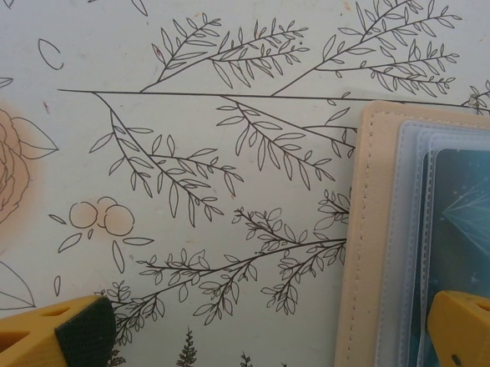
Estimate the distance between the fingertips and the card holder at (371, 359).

Approximately 1.4 inches.

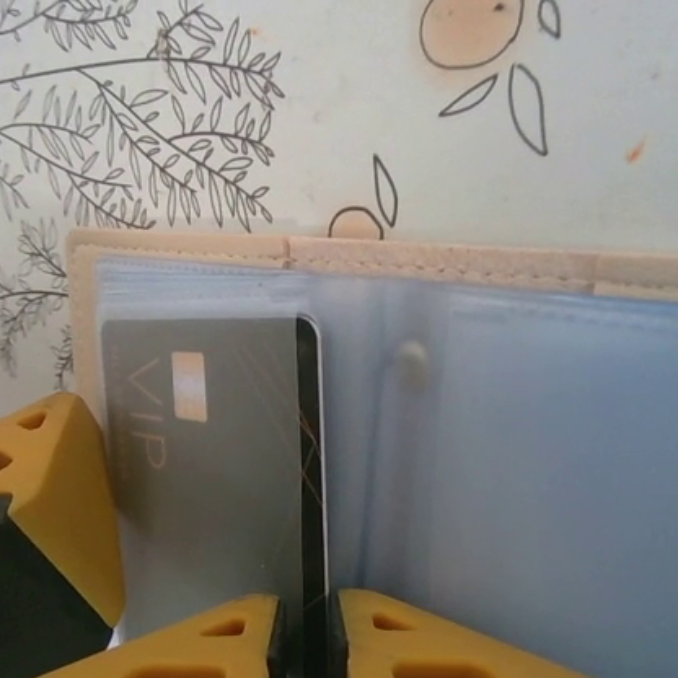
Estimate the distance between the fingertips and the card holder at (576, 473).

Approximately 1.7 inches.

